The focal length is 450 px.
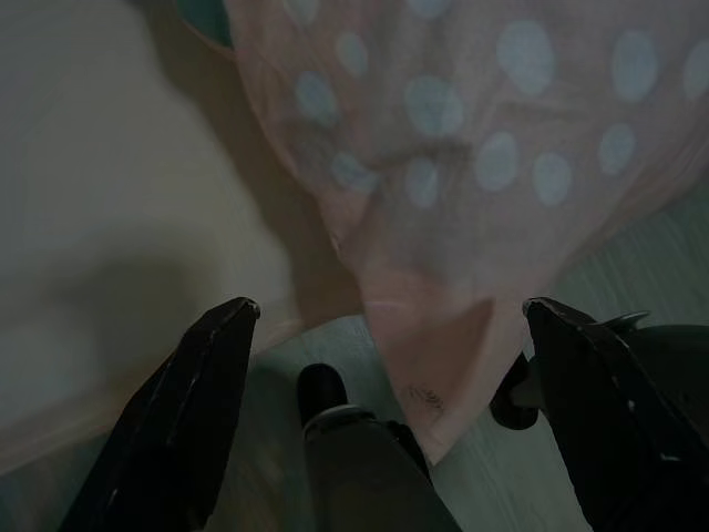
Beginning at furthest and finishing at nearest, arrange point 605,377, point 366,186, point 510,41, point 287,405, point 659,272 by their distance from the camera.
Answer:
point 659,272, point 287,405, point 366,186, point 510,41, point 605,377

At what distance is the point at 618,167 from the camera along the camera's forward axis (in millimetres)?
122

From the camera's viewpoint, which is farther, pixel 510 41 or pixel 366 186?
pixel 366 186

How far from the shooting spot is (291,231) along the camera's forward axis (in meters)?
0.223

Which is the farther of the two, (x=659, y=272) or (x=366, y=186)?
(x=659, y=272)

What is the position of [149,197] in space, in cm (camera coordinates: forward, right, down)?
(21.3, -9.9, -3.1)

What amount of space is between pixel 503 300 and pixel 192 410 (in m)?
0.088

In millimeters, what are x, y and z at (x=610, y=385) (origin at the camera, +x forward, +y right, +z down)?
(75, 42, 20)

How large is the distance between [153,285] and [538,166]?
17.9 centimetres

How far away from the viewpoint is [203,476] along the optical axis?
0.247 feet

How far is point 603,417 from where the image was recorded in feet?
0.250

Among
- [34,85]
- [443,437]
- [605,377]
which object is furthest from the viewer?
[34,85]

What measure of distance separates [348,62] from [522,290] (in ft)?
0.252

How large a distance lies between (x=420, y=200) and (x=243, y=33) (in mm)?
67

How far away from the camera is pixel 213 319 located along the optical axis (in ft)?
0.301

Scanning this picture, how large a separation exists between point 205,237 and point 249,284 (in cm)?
3.0

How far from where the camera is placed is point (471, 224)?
0.116 m

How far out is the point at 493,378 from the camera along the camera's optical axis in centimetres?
14.3

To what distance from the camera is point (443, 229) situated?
11.7cm

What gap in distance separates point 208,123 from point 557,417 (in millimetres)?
193

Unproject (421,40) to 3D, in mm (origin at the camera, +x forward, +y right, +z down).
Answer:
(104, 14, -52)

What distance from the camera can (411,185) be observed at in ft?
0.372

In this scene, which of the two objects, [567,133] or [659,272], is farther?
[659,272]
